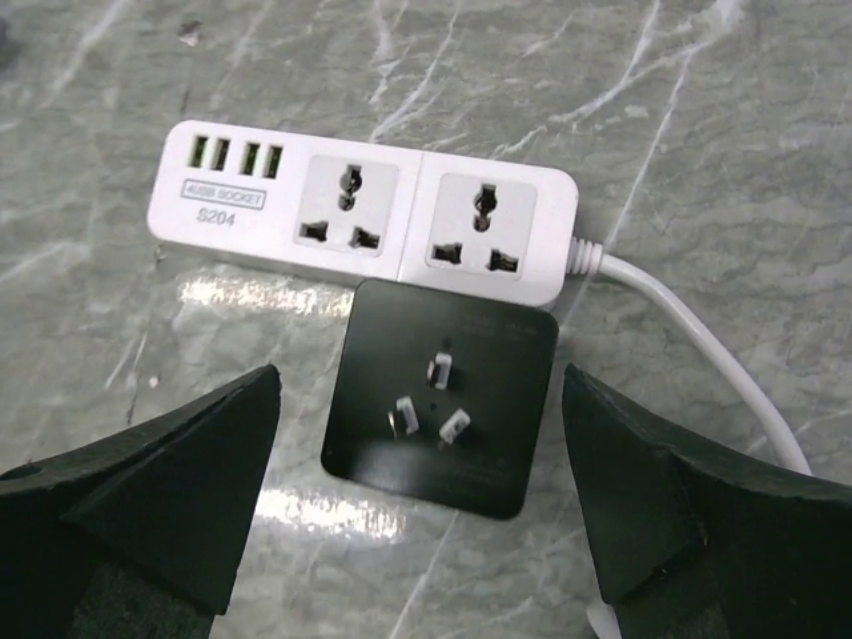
Would the white power strip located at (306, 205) survive a crop that discards everything to the right of the gripper?
yes
Sliding the white power strip away from the black cube socket? Push it right or left, as the camera sees it?
left
